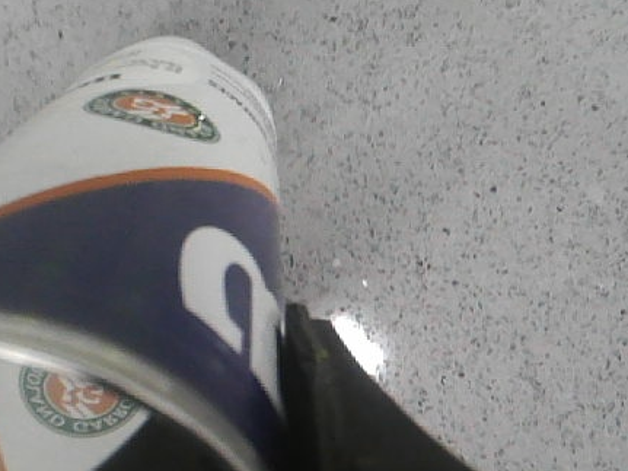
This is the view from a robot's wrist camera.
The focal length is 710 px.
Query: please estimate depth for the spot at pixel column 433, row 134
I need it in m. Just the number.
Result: 0.299
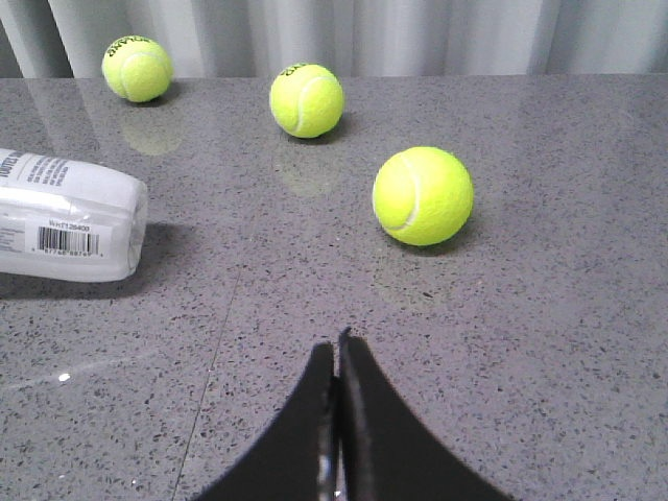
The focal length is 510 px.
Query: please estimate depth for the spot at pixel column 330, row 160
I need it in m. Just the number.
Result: 0.457
